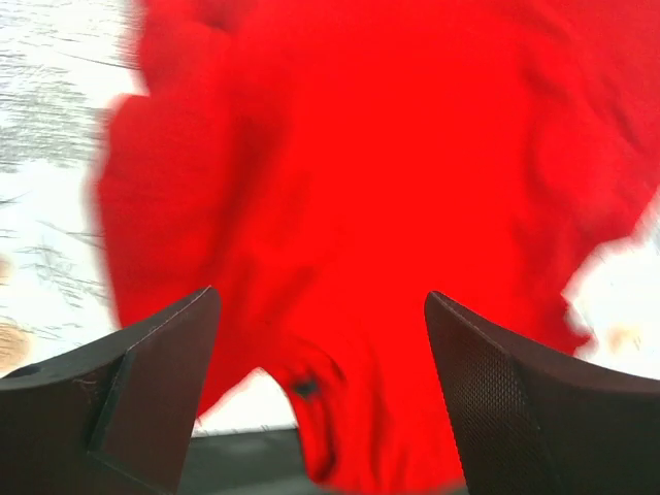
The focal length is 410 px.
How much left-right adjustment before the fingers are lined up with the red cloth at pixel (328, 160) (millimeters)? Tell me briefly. 4 mm to the right or so.
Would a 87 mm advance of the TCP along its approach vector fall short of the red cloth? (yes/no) yes
